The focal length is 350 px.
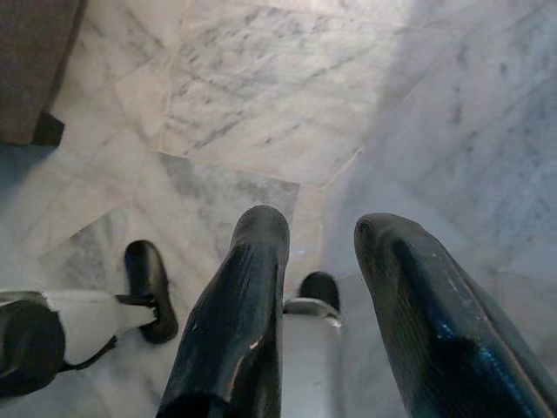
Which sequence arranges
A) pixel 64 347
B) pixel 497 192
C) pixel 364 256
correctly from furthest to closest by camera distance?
pixel 497 192
pixel 64 347
pixel 364 256

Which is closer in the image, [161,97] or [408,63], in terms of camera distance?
[408,63]

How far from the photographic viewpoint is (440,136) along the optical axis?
1.998 feet

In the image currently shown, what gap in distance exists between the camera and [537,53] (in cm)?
59.3

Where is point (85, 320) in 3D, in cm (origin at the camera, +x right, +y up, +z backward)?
(-22.1, -13.0, -40.2)

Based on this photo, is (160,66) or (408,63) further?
(160,66)

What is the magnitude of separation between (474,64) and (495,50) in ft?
0.134

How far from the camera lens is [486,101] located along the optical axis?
0.601 meters

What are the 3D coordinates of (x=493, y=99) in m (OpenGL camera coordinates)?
(0.368, 0.185, -0.600)

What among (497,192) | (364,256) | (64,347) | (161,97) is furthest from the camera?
(161,97)

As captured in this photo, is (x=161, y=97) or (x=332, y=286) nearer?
(x=332, y=286)

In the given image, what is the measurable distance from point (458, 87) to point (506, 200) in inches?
8.30

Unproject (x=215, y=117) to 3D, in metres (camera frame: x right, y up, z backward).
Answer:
(-0.120, 0.170, -0.664)

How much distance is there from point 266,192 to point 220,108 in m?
0.182

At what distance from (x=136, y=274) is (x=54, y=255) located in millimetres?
200

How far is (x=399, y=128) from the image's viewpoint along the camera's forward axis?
61.8 centimetres

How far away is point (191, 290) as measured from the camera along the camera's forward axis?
659mm

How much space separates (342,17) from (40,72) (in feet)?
1.737

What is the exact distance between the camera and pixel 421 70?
61.6 centimetres

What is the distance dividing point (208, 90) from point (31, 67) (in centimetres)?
28.3

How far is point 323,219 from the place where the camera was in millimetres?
631

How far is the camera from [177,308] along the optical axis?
0.661 metres

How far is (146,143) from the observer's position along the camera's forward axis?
682 millimetres
